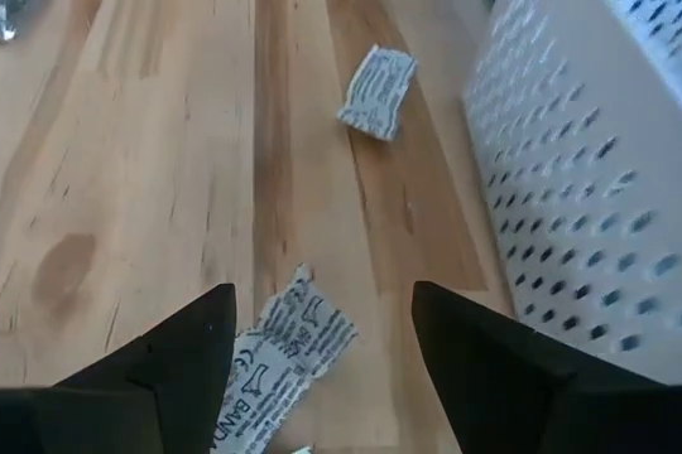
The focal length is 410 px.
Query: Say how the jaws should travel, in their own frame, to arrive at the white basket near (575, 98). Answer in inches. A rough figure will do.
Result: right by 3in / up by 2in / forward by 1in
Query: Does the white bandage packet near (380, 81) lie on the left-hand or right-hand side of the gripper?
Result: right
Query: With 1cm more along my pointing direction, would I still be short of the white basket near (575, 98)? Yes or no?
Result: yes
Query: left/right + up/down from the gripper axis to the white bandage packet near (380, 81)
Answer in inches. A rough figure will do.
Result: right by 1in / up by 2in
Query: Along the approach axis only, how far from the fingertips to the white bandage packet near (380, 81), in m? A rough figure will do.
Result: 0.13m
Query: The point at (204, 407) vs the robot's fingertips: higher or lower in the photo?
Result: lower
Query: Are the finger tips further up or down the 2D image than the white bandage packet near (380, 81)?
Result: down
